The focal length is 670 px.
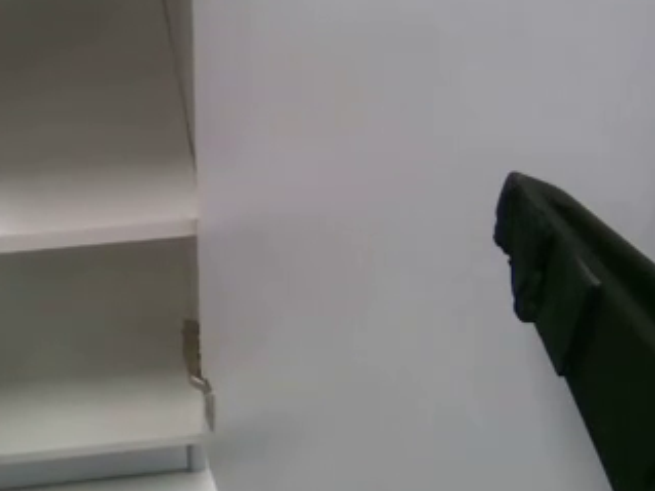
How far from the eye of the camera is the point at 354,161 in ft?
0.745

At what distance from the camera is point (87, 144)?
530mm

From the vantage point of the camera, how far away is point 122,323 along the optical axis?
2.345 feet

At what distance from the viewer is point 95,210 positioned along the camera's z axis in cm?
47.7

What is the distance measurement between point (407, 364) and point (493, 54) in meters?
0.105

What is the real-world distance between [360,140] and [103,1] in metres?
0.603

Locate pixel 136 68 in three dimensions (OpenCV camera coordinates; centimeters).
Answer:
(-18.4, -17.0, 61.9)

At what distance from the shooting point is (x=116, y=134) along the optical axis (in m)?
0.543

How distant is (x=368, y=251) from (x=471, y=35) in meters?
0.090

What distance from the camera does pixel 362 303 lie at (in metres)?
0.246

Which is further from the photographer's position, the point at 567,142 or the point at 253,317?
the point at 253,317

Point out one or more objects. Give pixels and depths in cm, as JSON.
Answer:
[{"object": "shelves", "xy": [31, 239], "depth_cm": 45.5}]

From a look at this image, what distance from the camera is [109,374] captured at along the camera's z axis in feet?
2.219

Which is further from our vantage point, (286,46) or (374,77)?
(286,46)

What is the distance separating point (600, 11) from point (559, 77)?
15 millimetres

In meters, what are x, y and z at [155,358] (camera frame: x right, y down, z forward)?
(-0.183, 0.120, 0.695)

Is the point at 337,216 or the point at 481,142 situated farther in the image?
the point at 337,216

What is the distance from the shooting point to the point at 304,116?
0.845ft
